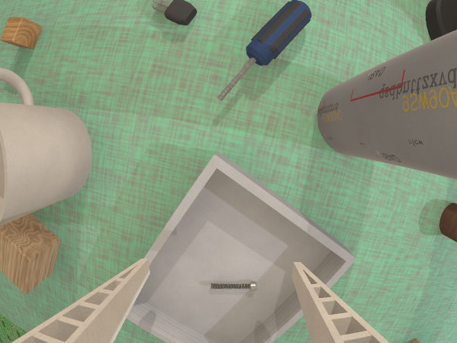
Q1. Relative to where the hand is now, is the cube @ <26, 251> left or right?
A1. left

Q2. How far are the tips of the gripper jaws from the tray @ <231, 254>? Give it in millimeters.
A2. roughly 51 millimeters

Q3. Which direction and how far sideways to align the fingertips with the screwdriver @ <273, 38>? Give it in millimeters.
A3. 33 millimeters to the right

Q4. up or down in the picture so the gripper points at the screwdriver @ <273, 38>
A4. up

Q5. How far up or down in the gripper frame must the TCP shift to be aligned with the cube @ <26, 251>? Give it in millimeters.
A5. 9 millimeters down

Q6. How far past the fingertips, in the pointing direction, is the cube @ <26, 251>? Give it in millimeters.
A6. roughly 8 millimeters

